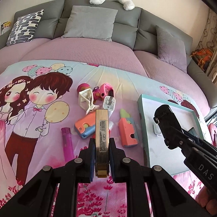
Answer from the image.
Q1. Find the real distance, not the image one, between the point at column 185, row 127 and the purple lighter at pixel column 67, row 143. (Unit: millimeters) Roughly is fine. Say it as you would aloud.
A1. three hundred ninety-two millimetres

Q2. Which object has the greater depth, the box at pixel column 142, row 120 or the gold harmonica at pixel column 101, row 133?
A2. the box

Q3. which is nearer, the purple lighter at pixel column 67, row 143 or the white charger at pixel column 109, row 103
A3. the purple lighter

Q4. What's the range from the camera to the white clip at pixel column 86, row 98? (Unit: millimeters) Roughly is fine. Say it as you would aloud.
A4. two hundred fifteen millimetres

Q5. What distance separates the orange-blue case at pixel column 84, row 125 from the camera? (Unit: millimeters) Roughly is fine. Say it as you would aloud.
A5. two hundred nine millimetres

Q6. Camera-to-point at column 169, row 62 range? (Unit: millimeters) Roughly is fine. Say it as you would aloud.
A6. seven hundred forty-eight millimetres

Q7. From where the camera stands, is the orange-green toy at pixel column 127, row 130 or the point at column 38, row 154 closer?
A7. the point at column 38, row 154

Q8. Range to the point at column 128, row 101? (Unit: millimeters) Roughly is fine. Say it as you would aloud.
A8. three hundred eight millimetres

